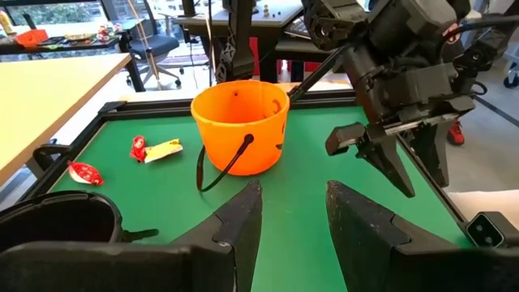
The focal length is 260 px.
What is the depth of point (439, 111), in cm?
32.3
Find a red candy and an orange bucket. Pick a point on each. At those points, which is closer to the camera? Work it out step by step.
Red candy: pixel (83, 173), depth ≈ 51.3 cm
Orange bucket: pixel (240, 108), depth ≈ 57.2 cm
Depths: 51.3 < 57.2
Closer to the camera: red candy
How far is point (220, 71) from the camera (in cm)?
65.5
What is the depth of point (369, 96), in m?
0.326
